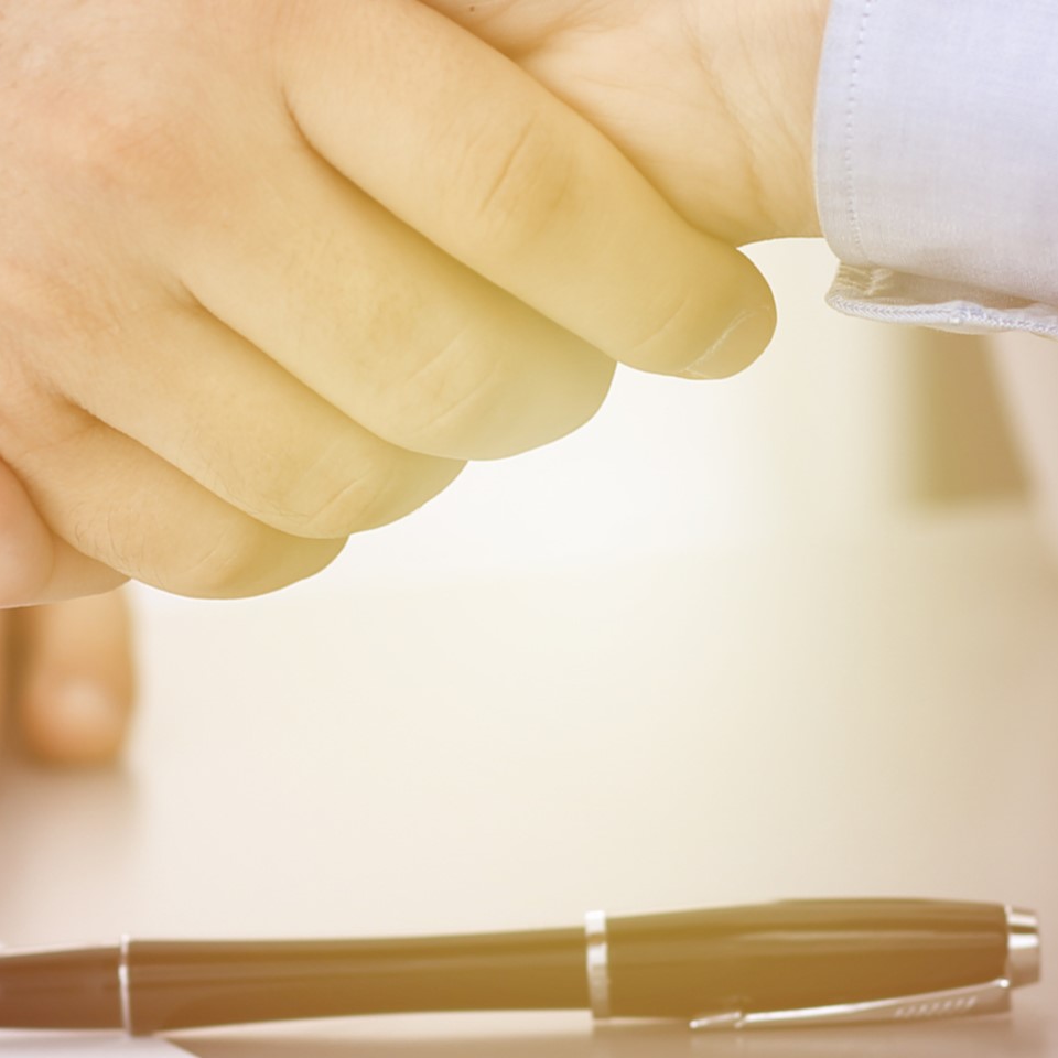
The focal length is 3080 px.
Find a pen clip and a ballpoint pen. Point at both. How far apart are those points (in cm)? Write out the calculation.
Pen clip: pixel (872, 1008), depth ~ 35.1 cm
Ballpoint pen: pixel (508, 971), depth ~ 35.3 cm
Gap in the image plane ~ 4.2 cm
Depth gap = 35.3 - 35.1 = 0.2 cm
Straight-line distance = sqrt(gap in the image plane**2 + depth gap**2) = sqrt(4.2**2 + 0.2**2) = 4.2 cm
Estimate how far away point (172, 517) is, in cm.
46.3
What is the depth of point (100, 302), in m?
0.429
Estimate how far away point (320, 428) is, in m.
0.442
